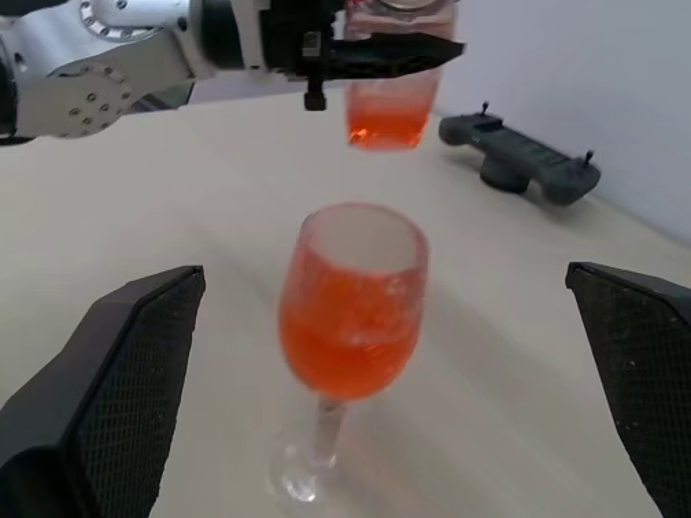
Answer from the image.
<question>Tell me how far into the scene the surface at x=380, y=56 sits, measured from the camera. Measure in millimeters. Format: JSON</question>
<answer>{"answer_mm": 295}</answer>
<question>Which one is deeper in the image, the surface at x=119, y=340 or the bottle seen at x=391, y=111? Format: JSON</question>
<answer>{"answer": "bottle seen at x=391, y=111"}</answer>
<question>Now find how far the bottle seen at x=391, y=111 is from the surface at x=240, y=487. Measure in millimeters. Format: JSON</question>
<answer>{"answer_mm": 240}</answer>
<question>The surface at x=165, y=309 is how far from the camera? Measure in millimeters. Format: JSON</question>
<answer>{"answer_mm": 83}</answer>
<question>Need the farther of the surface at x=316, y=506 and the surface at x=372, y=291 from the camera. Format: JSON</question>
<answer>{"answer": "surface at x=316, y=506"}</answer>
<question>what is distance of the surface at x=240, y=487 to the camera
Measure in millimeters. Format: JSON</question>
<answer>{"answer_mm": 309}</answer>
<question>At what distance from the camera does the surface at x=498, y=440 appear? Measure in millimeters. Format: JSON</question>
<answer>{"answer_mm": 366}</answer>
